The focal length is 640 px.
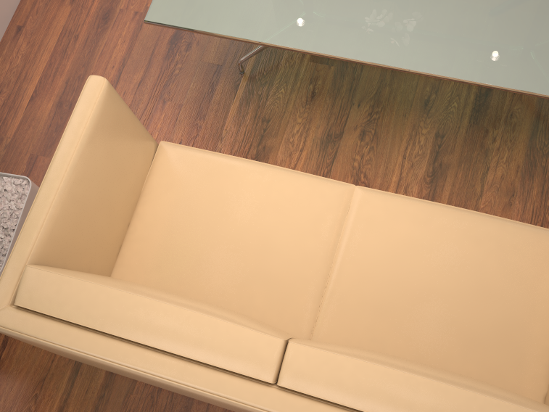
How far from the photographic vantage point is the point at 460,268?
208 cm

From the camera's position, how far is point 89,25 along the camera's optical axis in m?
3.23

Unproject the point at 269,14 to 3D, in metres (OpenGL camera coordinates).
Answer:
(-0.02, 0.70, -2.41)

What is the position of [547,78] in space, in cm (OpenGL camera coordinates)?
(90, 42, -215)

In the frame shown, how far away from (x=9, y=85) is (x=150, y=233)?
4.50ft

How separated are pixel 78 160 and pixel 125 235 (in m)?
0.40

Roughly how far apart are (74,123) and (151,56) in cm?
115

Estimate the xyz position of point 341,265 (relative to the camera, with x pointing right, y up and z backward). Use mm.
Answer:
(226, -201, -2163)

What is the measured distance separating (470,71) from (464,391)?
114 centimetres

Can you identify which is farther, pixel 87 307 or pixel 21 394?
pixel 21 394

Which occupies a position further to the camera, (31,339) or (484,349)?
(484,349)

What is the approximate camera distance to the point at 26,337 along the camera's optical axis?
1808mm

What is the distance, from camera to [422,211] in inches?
85.8

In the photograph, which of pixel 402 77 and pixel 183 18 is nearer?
pixel 183 18

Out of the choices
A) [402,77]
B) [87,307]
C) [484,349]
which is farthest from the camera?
[402,77]

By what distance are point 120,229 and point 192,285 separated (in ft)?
1.12

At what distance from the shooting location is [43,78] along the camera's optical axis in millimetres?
3140

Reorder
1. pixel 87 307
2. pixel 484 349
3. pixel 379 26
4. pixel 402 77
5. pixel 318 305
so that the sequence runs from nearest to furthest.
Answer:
pixel 87 307 < pixel 484 349 < pixel 318 305 < pixel 379 26 < pixel 402 77

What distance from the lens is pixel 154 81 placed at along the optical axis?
3048 millimetres

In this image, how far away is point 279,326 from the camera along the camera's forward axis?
6.94 feet

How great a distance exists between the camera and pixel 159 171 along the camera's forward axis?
239 cm

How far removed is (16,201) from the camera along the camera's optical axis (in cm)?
256

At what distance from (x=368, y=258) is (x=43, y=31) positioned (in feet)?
6.90
